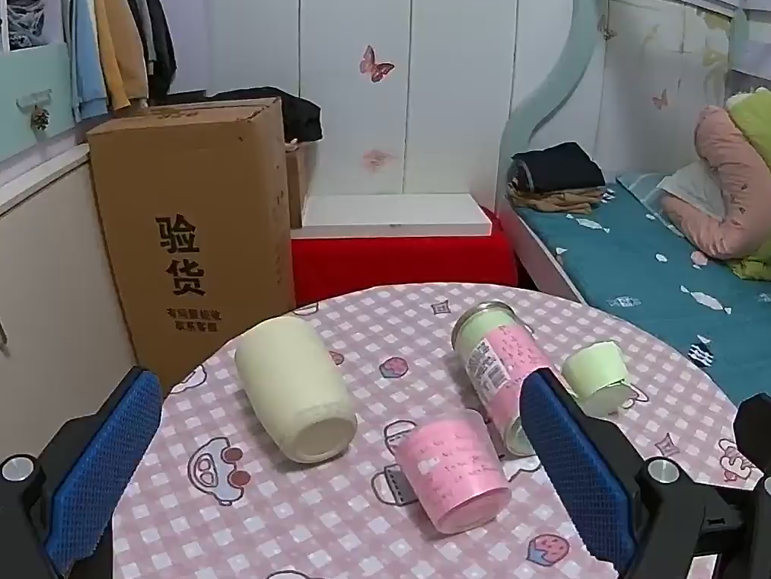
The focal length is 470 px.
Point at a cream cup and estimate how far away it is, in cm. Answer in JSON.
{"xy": [294, 391], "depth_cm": 32.0}
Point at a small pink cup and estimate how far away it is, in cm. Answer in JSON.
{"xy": [455, 472], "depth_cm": 26.2}
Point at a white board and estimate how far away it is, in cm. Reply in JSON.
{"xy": [391, 214], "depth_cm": 159.5}
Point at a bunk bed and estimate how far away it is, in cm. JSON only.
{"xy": [721, 270], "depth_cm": 109.3}
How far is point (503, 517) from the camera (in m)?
0.28
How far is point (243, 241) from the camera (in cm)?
109.3
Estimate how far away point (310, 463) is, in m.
0.33
